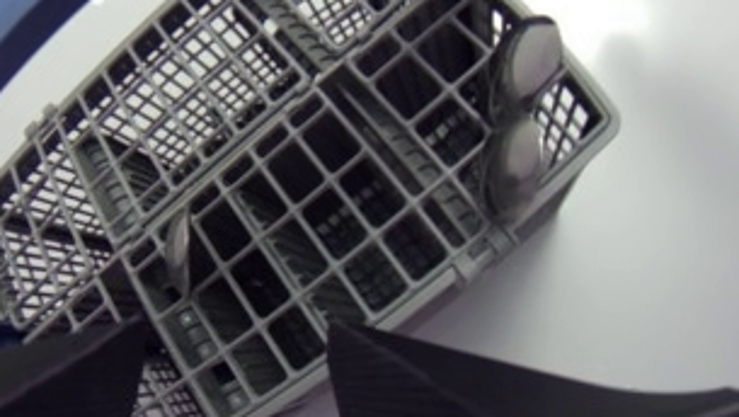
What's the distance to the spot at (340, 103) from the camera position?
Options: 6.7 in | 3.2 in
6.7 in

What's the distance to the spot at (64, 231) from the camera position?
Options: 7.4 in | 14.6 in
7.4 in

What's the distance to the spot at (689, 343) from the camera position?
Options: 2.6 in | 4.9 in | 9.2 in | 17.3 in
9.2 in

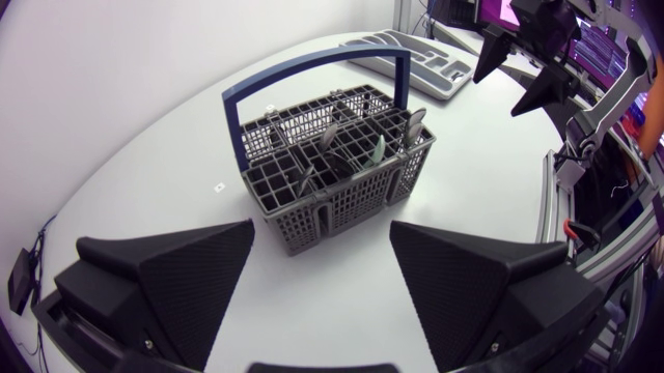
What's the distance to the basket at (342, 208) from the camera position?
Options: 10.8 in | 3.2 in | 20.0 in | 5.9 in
10.8 in

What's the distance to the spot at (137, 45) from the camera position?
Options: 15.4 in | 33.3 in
15.4 in

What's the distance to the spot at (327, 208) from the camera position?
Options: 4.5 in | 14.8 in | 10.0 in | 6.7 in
10.0 in

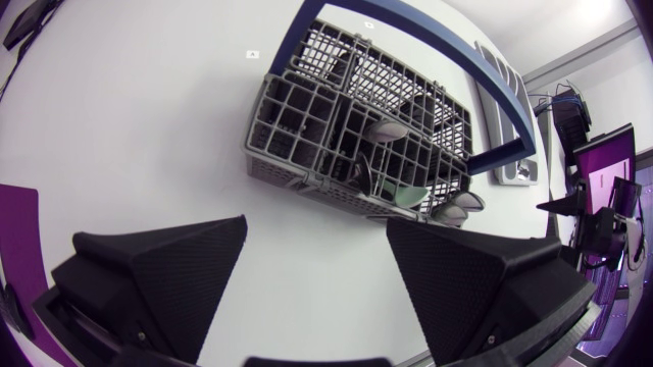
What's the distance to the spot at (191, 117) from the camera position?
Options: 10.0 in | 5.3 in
10.0 in

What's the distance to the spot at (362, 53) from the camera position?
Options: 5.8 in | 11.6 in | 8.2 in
8.2 in

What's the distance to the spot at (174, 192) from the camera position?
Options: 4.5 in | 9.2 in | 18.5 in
9.2 in

